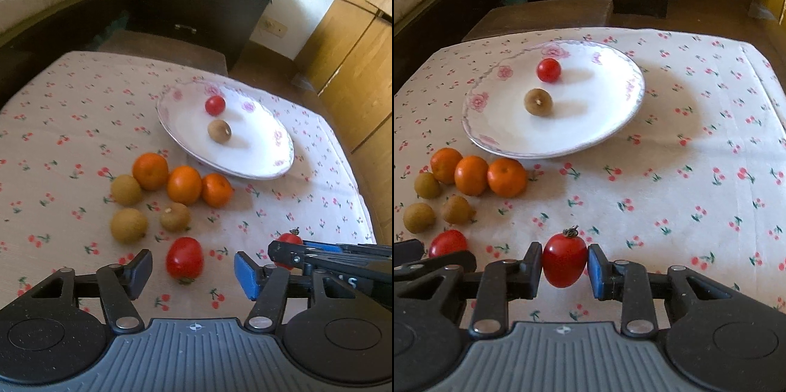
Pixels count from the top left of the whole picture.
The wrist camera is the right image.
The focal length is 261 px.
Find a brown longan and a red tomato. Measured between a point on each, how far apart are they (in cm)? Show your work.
Brown longan: at (538, 101), depth ≈ 23.8 cm
Red tomato: at (564, 259), depth ≈ 13.0 cm
Difference across the image ≈ 12.2 cm
Depth difference = 23.8 − 13.0 = 10.8 cm
Total distance = √(difference across the image² + depth difference²) = √(12.2² + 10.8²) = 16.3 cm
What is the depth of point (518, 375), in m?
0.041
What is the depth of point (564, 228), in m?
0.199
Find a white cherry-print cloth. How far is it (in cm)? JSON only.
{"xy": [700, 173], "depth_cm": 19.9}
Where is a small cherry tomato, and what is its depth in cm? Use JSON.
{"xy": [548, 69], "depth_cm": 26.5}
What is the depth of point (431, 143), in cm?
27.1
